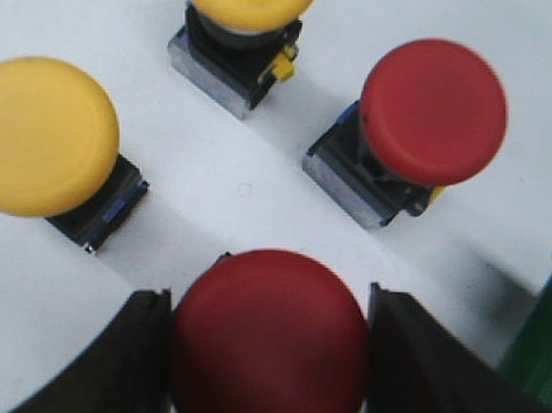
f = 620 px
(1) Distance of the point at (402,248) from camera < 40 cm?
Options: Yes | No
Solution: Yes
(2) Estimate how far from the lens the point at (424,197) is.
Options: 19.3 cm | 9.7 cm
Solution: 19.3 cm
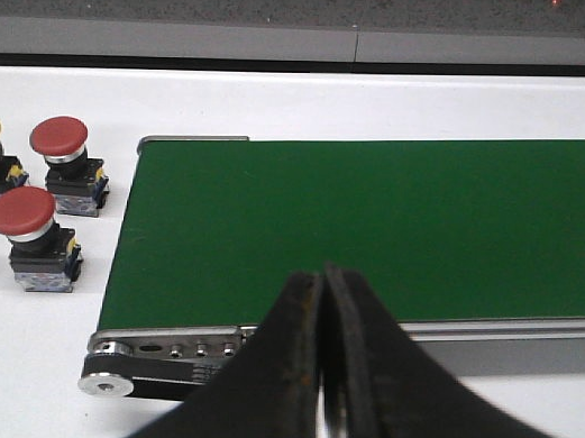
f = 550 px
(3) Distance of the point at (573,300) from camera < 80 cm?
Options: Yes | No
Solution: Yes
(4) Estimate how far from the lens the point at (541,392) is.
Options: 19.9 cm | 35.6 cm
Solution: 35.6 cm
